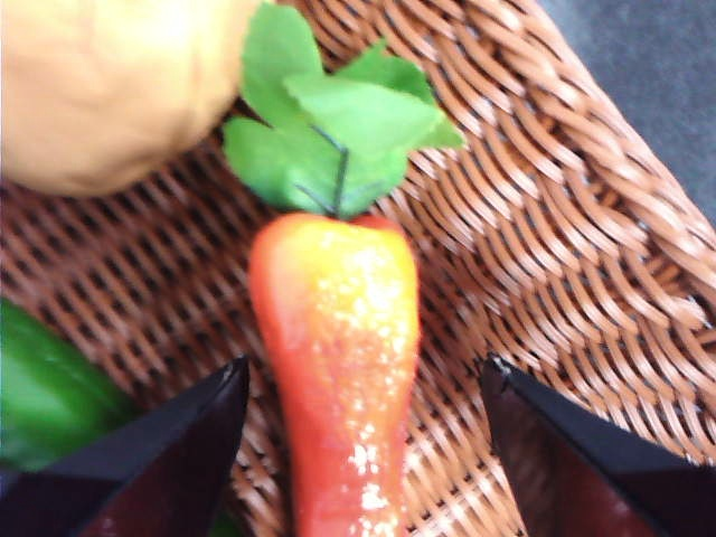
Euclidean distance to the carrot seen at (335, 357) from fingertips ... 0.022 m
